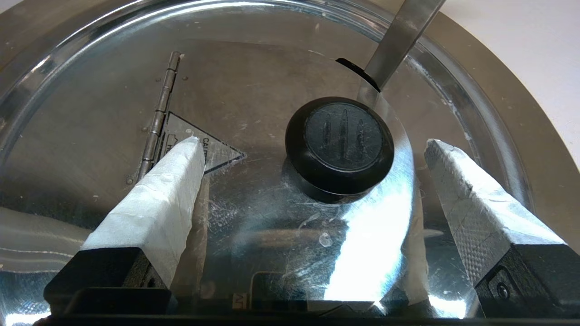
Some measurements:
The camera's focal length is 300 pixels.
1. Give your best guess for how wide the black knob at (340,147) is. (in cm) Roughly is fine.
The black knob at (340,147) measures 4 centimeters across.
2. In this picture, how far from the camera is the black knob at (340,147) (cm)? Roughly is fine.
From where the picture was taken, the black knob at (340,147) is about 12 centimeters away.
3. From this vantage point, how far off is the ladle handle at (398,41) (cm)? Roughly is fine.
Looking through the camera, the ladle handle at (398,41) is about 14 centimeters away.
